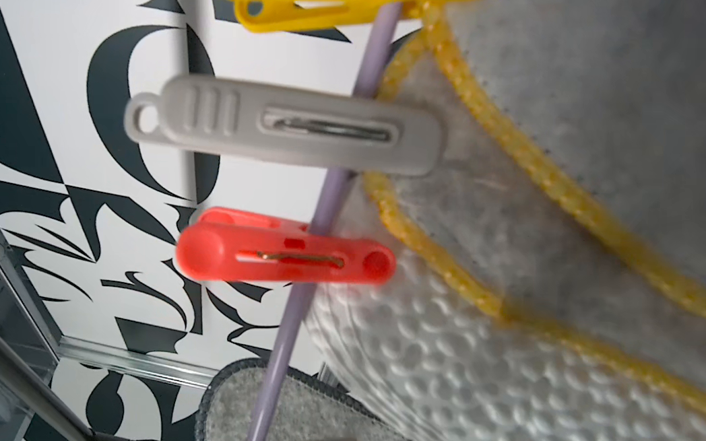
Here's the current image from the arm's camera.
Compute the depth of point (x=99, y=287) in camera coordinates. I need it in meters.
0.672 m.
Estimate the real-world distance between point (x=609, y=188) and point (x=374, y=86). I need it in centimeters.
5.0 cm.
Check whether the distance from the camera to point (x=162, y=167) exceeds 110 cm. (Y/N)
N.
